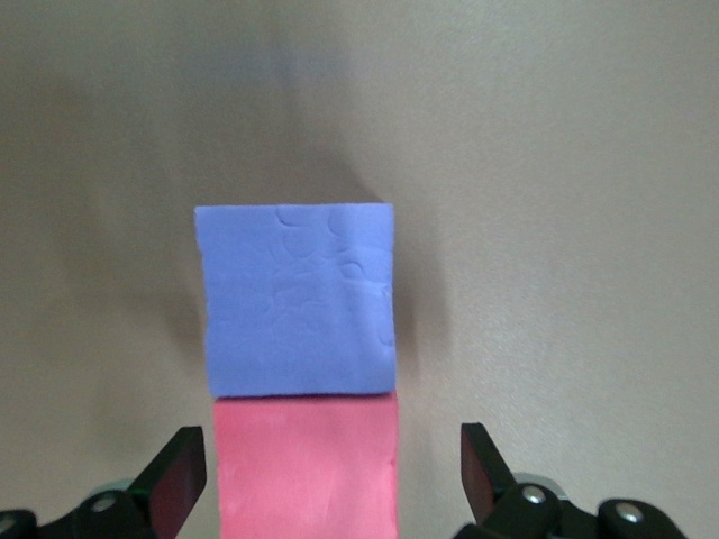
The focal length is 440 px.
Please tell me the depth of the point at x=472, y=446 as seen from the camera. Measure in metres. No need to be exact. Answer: 0.13
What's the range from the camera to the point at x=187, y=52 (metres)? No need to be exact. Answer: 0.18
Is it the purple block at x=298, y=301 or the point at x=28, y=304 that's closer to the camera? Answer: purple block at x=298, y=301
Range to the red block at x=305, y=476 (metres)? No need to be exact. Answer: 0.14
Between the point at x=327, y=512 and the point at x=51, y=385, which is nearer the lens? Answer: point at x=327, y=512
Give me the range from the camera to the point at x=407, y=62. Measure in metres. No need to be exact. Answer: 0.18
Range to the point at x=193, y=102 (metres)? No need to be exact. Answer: 0.18
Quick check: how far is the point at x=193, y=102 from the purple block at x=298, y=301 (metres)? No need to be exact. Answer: 0.11
